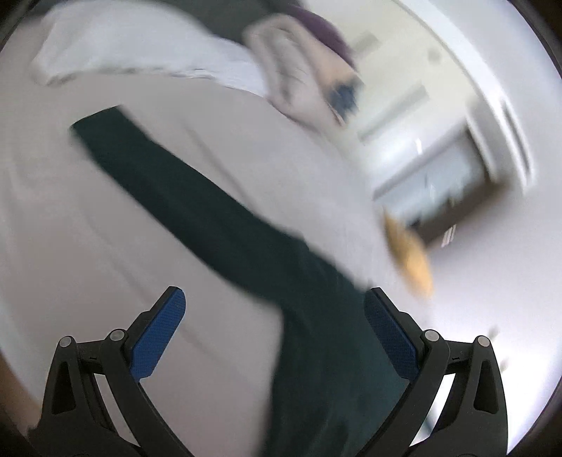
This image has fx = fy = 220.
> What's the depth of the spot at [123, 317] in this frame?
approximately 13.1 cm
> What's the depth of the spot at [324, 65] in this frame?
approximately 75.9 cm
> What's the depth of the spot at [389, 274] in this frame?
approximately 67.5 cm
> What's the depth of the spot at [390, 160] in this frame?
approximately 200.2 cm
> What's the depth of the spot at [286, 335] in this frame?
approximately 23.3 cm
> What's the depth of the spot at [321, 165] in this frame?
approximately 80.4 cm
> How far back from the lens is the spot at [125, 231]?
approximately 17.1 cm
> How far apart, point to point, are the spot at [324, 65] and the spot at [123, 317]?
approximately 107.5 cm
